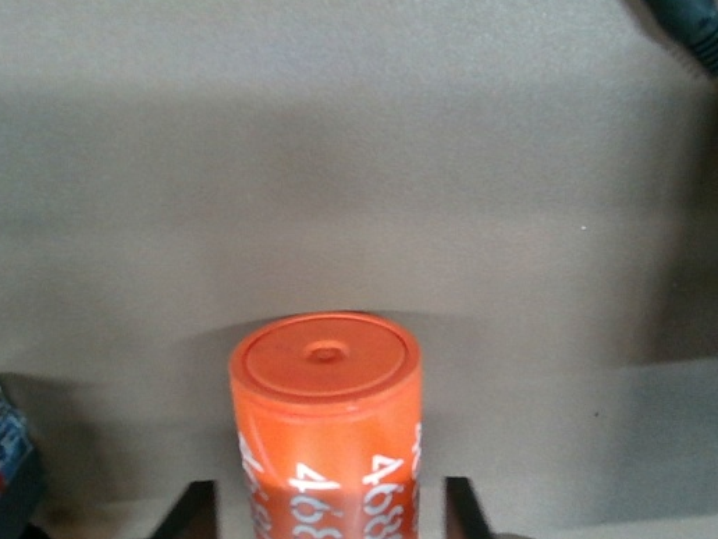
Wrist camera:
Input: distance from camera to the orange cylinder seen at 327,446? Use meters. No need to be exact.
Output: About 0.11 m.
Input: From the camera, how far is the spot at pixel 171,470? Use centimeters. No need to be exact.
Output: The depth is 16 cm.
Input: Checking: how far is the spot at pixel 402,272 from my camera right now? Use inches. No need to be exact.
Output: Estimated at 6 in.
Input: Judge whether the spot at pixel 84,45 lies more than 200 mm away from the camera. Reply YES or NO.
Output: NO
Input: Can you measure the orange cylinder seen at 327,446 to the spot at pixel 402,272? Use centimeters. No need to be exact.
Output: Straight line: 5 cm.
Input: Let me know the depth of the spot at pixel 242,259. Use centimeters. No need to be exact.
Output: It's roughly 14 cm from the lens.
